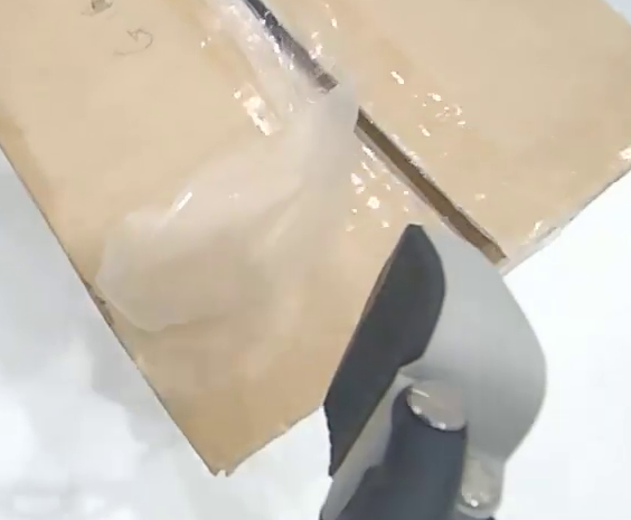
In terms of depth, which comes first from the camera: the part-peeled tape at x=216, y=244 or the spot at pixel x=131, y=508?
part-peeled tape at x=216, y=244

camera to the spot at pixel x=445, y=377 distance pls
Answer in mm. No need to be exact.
87

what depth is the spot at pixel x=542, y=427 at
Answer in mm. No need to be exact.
379

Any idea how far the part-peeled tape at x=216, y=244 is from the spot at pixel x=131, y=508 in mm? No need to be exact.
217

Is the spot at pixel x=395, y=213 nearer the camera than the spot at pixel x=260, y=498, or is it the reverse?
spot at pixel x=395, y=213

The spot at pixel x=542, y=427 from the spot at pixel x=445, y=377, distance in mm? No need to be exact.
323

